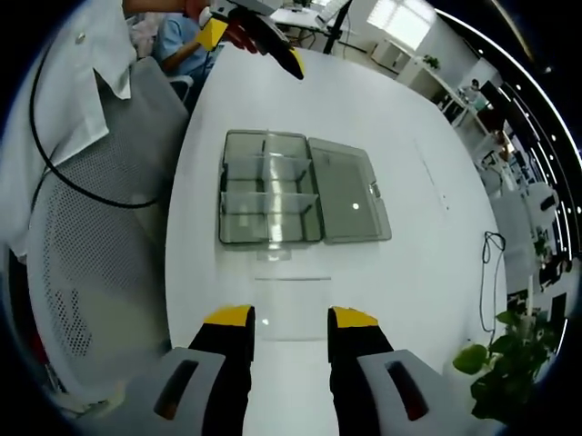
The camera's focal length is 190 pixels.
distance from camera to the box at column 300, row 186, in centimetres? 27.5cm.
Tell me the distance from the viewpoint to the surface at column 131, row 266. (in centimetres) Estimated at 15.3cm.
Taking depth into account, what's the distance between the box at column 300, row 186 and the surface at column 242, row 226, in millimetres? Estimated: 101mm.
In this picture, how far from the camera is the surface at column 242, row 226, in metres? About 0.239m.
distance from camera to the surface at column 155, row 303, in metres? Depth: 0.171m.
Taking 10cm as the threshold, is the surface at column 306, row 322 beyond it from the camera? yes
